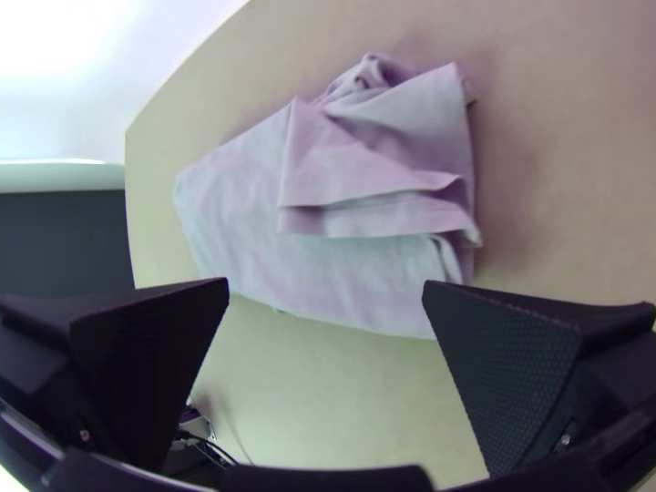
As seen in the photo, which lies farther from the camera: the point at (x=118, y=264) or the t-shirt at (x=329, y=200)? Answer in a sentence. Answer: The point at (x=118, y=264), it's more distant.
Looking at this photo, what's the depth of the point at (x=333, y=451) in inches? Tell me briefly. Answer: Somewhere near 11.8 inches.
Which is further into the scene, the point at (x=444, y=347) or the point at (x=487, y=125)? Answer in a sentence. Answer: It's the point at (x=487, y=125).
